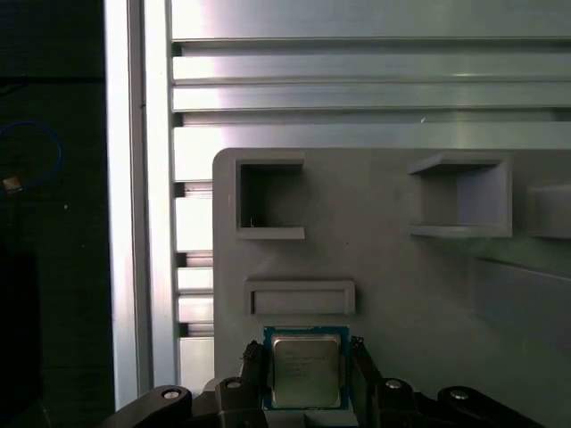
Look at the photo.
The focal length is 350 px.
depth at the grey parts holder seen at (x=393, y=268): 19.5 centimetres
less depth (the cpu seen at (x=305, y=369) vs the spot at (x=424, y=251)): The cpu seen at (x=305, y=369)
the spot at (x=90, y=132) camera distance: 104.7 centimetres
